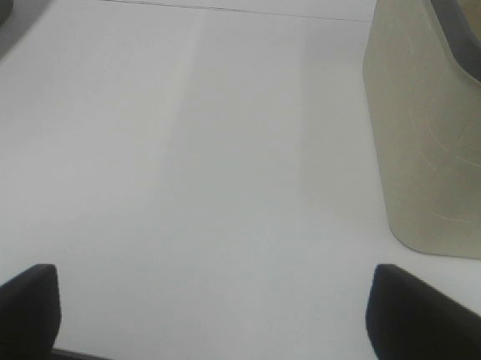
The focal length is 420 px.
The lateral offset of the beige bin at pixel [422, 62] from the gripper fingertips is 17.1 centimeters right.
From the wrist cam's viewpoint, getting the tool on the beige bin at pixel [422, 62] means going up.
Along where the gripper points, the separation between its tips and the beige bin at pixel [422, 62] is 24.3 centimeters.
